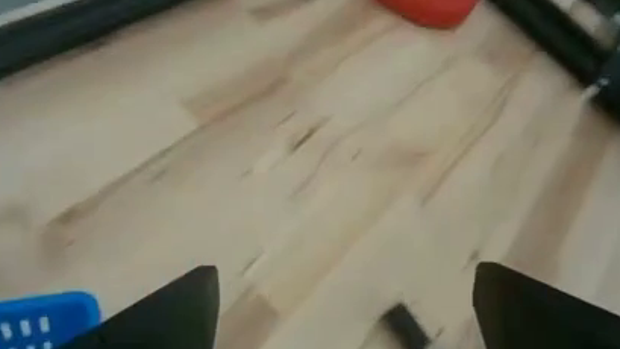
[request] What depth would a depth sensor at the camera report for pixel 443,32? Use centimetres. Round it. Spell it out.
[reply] fifty-one centimetres
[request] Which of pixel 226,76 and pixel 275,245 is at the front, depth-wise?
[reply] pixel 275,245
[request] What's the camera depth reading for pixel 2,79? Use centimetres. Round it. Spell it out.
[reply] thirty centimetres
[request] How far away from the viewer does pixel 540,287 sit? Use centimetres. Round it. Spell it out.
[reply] nine centimetres
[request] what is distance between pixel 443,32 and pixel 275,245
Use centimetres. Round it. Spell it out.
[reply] thirty-two centimetres
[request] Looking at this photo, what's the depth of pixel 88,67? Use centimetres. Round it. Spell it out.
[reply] thirty-three centimetres
